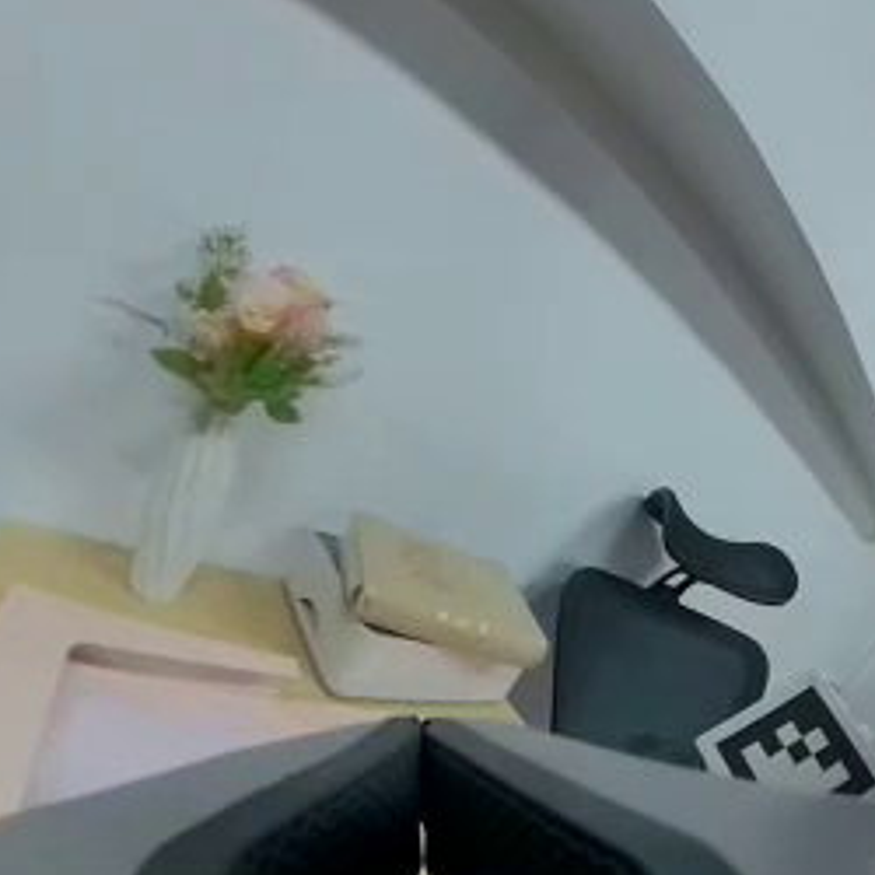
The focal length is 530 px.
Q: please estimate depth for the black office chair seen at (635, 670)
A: 34.5 inches.
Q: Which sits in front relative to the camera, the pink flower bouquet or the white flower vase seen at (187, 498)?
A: The pink flower bouquet.
